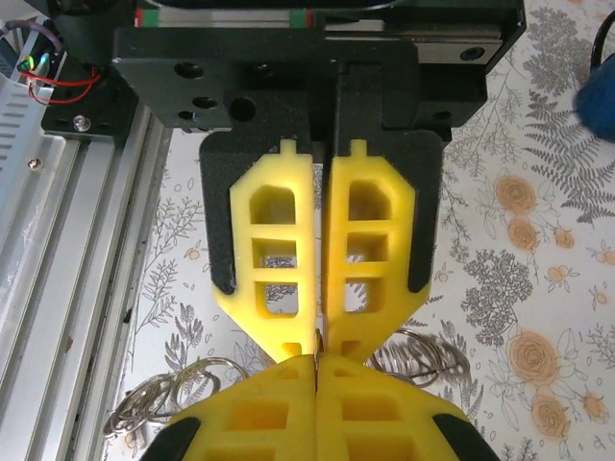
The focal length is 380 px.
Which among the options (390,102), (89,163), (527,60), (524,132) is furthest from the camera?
(527,60)

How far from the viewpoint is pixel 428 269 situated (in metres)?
0.095

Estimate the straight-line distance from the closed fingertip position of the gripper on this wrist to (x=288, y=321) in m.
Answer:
0.014

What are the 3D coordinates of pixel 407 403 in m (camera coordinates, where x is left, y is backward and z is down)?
(-0.017, -0.066, 0.031)

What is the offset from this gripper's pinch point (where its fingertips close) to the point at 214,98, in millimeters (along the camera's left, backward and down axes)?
(27, -6, -71)

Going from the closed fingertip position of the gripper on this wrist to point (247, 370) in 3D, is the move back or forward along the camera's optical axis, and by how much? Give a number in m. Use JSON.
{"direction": "forward", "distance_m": 0.175}

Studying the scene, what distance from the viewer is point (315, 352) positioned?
0.096 meters

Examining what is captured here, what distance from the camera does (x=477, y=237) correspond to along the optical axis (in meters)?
0.328

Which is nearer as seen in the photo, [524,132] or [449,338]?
[449,338]

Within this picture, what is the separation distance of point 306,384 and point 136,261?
0.848 ft

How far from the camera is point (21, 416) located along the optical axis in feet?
0.800

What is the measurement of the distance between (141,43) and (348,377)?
0.087 metres

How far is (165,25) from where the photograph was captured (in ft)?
0.297

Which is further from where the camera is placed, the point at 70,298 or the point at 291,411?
the point at 70,298

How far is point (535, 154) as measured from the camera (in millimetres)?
371

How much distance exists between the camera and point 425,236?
9.3cm

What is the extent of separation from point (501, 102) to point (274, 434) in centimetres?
42.8

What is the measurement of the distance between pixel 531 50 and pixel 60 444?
1.888 ft

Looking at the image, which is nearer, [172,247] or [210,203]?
[210,203]

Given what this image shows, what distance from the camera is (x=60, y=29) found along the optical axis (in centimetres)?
29.7

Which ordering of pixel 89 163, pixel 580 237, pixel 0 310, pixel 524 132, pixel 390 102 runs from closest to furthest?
1. pixel 390 102
2. pixel 0 310
3. pixel 89 163
4. pixel 580 237
5. pixel 524 132

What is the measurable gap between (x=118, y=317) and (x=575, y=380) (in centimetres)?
35.3

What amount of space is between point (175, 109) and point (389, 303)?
79mm

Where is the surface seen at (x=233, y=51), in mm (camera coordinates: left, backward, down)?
(18, -85, -41)

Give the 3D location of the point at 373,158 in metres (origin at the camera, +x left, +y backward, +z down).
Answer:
(-0.015, -0.089, -0.017)

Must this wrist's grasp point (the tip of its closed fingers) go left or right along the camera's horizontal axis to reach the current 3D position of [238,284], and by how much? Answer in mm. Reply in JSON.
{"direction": "left", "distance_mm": 19}

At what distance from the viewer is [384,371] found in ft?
0.909
